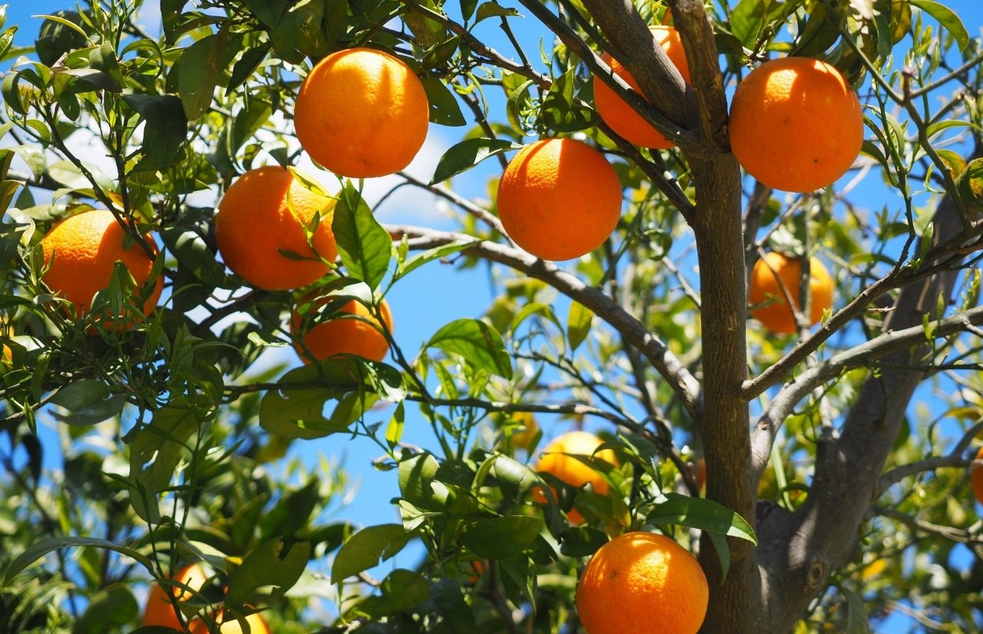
1. Does the orange at (362, 113) fit in 10cm of space side to side?
Options: Yes | No
Yes
2. Of the two, the orange at (362, 113) and the green leaf at (313, 399), which is closest to the camera?
Options: the green leaf | the orange
the orange
3. I'm about to grab the green leaf at (313, 399). How wide is it?
Options: 2.1cm | 3.1cm | 4.5cm
4.5cm
4. Find the depth of the tree branch at (581, 296).
Options: 151.6cm | 96.1cm
96.1cm
